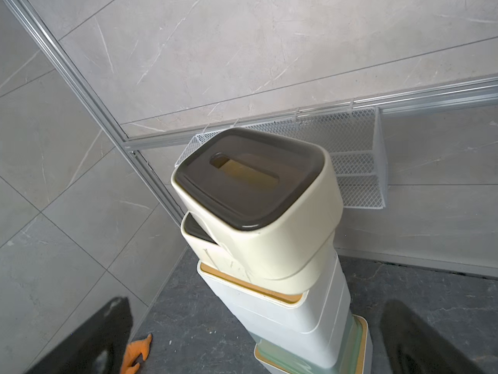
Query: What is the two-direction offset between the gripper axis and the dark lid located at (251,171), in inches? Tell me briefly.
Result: The gripper should go 0.4 in left and 1.6 in down.
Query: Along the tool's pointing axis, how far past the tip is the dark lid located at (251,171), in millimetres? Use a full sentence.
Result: The along-axis distance from the fingertips to the dark lid located at (251,171) works out to 175 mm.
